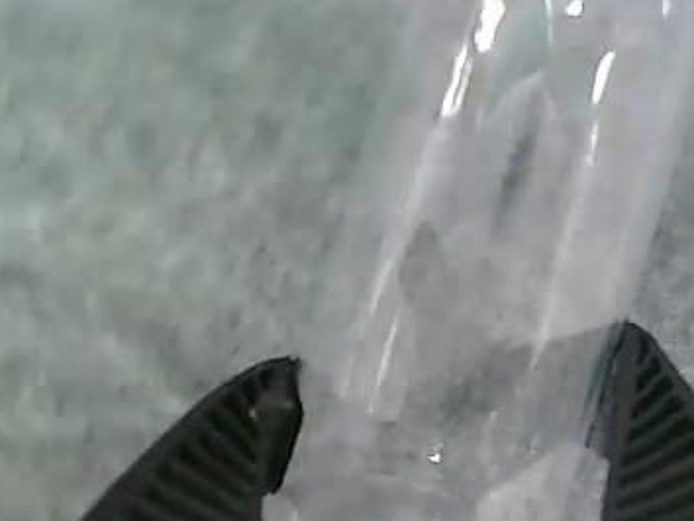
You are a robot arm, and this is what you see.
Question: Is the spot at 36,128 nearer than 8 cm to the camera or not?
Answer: No.

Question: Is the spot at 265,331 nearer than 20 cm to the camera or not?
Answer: Yes.

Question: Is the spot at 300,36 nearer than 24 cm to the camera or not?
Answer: Yes.

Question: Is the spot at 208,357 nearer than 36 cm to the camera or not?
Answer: Yes.

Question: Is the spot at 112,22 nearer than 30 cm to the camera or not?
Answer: Yes.

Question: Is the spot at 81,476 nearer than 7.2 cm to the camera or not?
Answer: No.

